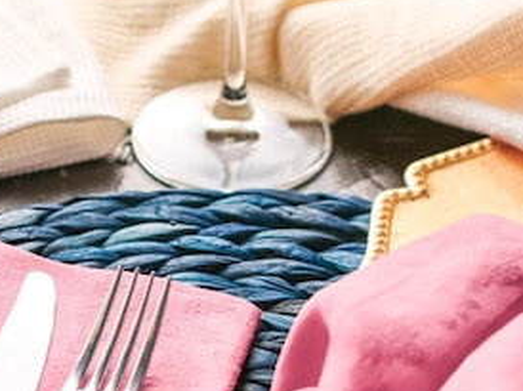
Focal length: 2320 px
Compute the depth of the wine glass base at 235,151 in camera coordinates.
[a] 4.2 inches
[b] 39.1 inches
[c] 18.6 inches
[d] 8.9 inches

[b] 39.1 inches

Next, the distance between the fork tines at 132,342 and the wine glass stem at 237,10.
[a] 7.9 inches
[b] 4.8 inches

[a] 7.9 inches

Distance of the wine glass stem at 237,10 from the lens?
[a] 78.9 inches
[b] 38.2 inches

[b] 38.2 inches

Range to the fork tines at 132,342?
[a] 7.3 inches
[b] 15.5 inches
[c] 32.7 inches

[c] 32.7 inches

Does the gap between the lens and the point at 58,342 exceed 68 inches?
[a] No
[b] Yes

[a] No

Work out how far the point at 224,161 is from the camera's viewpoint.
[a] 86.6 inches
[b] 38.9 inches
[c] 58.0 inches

[b] 38.9 inches

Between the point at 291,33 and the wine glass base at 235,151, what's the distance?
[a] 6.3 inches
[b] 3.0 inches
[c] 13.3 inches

[b] 3.0 inches

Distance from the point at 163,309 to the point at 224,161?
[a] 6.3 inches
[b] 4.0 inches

[a] 6.3 inches

